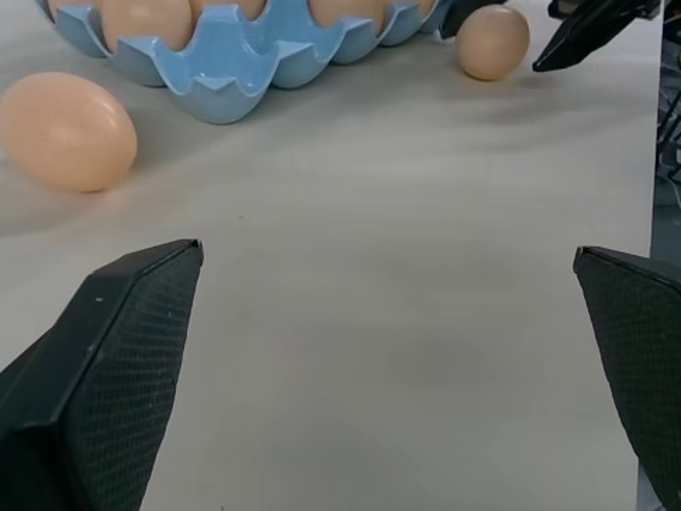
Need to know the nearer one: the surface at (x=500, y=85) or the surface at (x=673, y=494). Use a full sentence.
Weighing the surface at (x=500, y=85) against the surface at (x=673, y=494) for camera distance, the nearer is the surface at (x=673, y=494).
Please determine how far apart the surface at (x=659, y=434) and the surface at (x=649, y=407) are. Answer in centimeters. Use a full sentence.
The estimated distance from the surface at (x=649, y=407) to the surface at (x=659, y=434) is 0.4 cm.
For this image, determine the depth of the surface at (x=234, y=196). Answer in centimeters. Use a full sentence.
The distance between the lens and the surface at (x=234, y=196) is 20.8 cm.
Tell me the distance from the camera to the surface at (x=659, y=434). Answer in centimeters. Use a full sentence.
The z-distance from the camera to the surface at (x=659, y=434) is 7.7 cm.
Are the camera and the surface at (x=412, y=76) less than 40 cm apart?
yes
